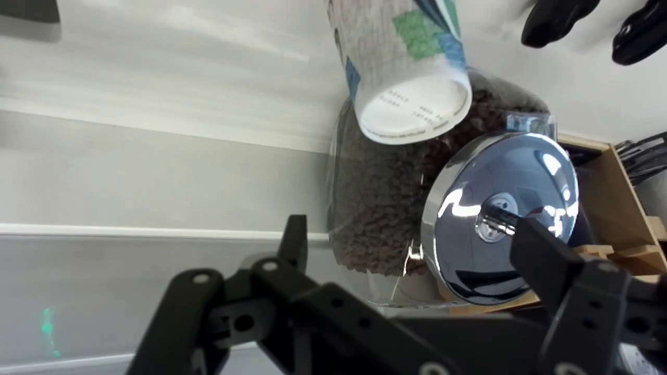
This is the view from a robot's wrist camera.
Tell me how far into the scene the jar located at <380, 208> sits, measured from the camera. 300 millimeters
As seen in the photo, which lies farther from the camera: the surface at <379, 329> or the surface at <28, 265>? the surface at <28, 265>
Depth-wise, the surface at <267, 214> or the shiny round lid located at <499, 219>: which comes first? the shiny round lid located at <499, 219>
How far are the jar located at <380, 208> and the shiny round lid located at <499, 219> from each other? 87 millimeters
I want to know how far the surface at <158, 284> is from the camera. 337 millimeters
